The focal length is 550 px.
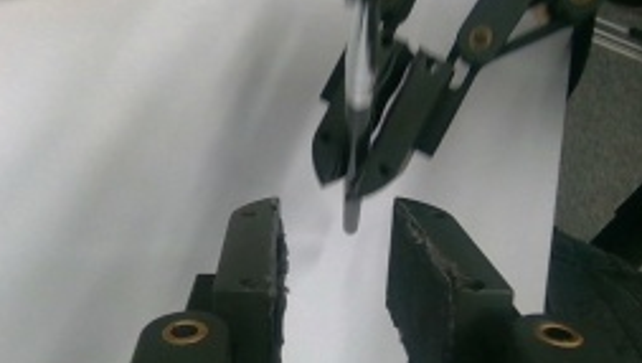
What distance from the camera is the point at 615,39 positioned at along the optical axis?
1.259 m

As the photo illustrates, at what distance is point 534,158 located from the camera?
27.4 cm

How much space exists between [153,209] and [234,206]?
33mm

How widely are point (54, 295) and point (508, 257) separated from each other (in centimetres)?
18.7

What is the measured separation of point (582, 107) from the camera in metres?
1.145

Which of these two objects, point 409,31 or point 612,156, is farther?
point 612,156

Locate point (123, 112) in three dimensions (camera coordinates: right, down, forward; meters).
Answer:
(-0.087, -0.030, 0.238)

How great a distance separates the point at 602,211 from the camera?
1.034 m

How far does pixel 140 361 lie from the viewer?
6.3 cm

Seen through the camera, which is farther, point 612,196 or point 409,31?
point 612,196

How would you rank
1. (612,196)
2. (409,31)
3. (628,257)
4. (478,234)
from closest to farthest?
1. (478,234)
2. (409,31)
3. (628,257)
4. (612,196)

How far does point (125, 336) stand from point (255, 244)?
13.1 centimetres

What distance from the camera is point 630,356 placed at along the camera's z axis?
0.321m

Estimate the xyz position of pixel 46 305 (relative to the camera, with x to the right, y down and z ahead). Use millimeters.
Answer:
(-101, 46, 194)

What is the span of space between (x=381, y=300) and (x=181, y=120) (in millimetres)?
116

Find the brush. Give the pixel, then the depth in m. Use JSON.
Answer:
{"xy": [359, 79], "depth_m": 0.135}

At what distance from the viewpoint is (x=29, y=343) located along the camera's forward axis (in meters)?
0.187

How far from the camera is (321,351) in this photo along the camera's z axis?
0.683ft
